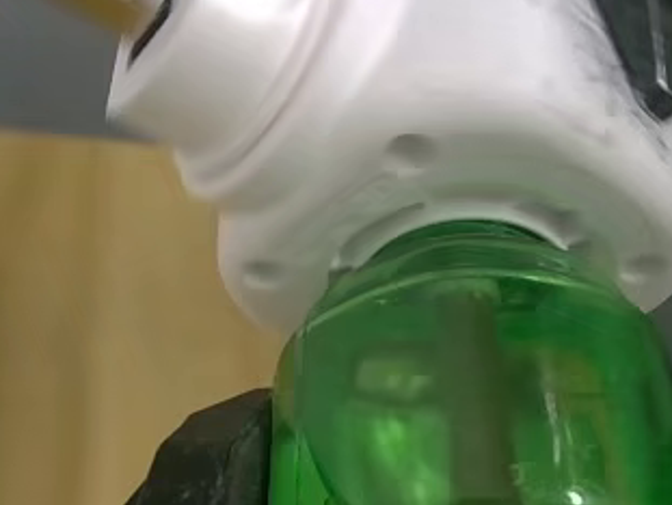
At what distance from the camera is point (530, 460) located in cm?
6.7

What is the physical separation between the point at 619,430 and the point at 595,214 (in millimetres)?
28

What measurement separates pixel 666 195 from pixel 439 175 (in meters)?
0.03

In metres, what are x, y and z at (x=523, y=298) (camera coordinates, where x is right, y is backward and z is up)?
(0.017, -0.077, -0.004)

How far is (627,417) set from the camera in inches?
2.83

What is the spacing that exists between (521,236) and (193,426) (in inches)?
1.44

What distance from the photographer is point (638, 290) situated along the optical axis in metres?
0.10

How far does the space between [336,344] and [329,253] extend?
0.02 m

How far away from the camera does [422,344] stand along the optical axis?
0.246 ft

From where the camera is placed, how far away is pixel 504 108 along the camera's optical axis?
8.2 cm

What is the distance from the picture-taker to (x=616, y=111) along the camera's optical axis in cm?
8.8

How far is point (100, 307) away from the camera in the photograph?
0.42 m

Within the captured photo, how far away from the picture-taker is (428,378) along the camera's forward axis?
7.3cm

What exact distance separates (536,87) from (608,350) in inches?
1.03

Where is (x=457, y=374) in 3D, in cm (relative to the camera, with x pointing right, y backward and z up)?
(1.0, -7.2, -1.0)

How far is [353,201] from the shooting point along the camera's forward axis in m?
0.09

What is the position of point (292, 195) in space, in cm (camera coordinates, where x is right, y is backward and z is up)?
(-0.5, -9.3, 0.6)
